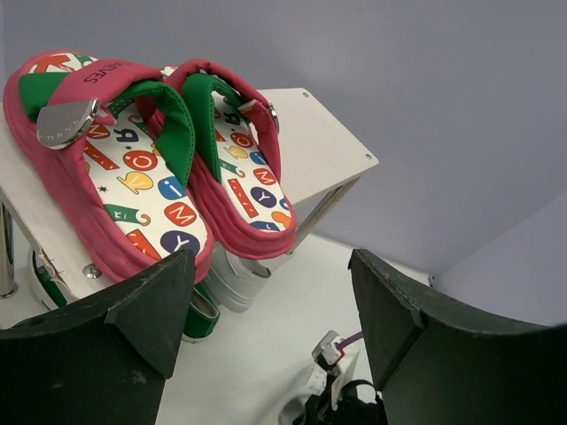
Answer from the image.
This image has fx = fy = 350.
sensor-to-flip-flops seen at (151, 169) distance	26.5 cm.
depth at the spot at pixel (81, 166)	21.6 cm.
camera range gap the spot at pixel (150, 33) over the spot at pixel (36, 228)	33.7 cm.
the spot at pixel (104, 133) distance to camera	27.2 cm.
